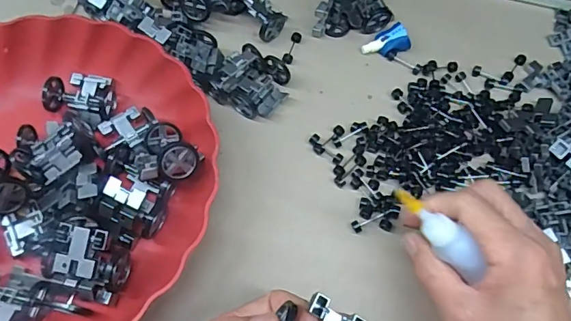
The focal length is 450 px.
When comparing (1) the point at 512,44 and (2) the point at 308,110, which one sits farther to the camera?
(1) the point at 512,44

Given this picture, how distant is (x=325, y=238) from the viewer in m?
0.329

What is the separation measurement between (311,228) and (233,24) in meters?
0.202

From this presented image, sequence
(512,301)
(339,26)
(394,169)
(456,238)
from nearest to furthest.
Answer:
(512,301) → (456,238) → (394,169) → (339,26)

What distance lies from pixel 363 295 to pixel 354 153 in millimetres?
108

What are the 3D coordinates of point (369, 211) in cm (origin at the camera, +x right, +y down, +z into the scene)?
(6.2, 3.7, 33.2)

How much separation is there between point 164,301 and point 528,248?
22.6 centimetres

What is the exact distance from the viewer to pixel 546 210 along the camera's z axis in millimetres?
334

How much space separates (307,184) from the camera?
1.133 ft

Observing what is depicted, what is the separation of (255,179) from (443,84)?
18.0cm

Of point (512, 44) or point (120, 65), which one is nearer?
point (120, 65)

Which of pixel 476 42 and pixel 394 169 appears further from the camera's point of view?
pixel 476 42

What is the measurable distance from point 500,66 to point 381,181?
163mm

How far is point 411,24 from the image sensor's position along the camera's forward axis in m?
0.418

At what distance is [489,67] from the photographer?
401 mm

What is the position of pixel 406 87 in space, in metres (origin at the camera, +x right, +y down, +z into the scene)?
(0.103, -0.062, 0.382)

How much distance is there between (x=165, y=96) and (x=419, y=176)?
0.666 ft

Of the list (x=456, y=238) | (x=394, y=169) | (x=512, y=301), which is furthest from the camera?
(x=394, y=169)

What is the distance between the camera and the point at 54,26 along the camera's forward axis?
345 millimetres

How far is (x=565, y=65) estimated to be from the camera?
389 mm

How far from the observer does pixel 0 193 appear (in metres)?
0.300

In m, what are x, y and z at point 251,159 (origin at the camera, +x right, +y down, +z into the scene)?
(-0.027, -0.001, 0.351)

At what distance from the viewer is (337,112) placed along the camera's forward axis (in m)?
0.374
